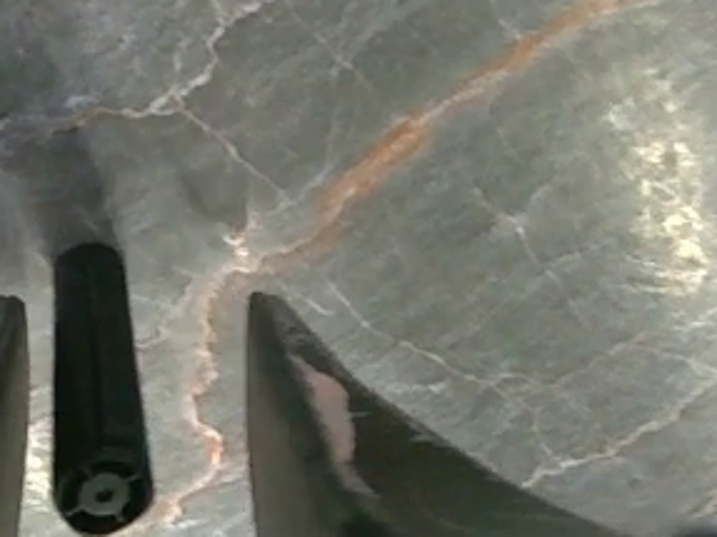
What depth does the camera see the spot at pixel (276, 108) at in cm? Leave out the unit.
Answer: 14.4
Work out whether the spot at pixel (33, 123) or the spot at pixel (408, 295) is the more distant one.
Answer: spot at pixel (408, 295)
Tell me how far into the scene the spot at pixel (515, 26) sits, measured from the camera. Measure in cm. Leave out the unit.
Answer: 14.4
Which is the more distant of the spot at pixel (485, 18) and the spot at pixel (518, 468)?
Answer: spot at pixel (518, 468)
